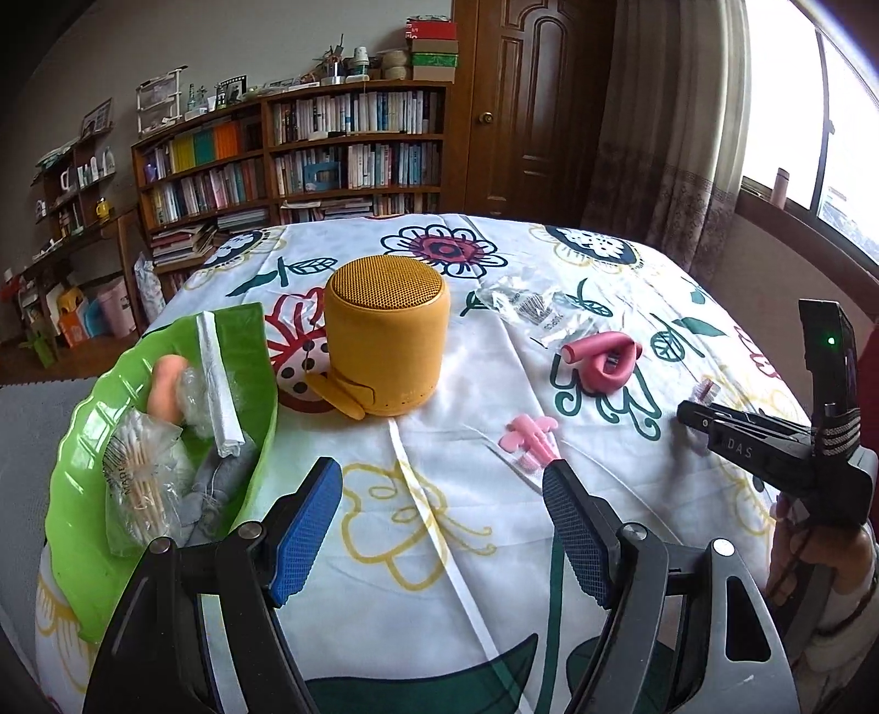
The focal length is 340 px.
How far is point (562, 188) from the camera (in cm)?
159.3
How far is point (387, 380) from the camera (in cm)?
18.3
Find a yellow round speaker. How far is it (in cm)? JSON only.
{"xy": [385, 306], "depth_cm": 15.7}
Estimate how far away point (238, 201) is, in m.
1.282
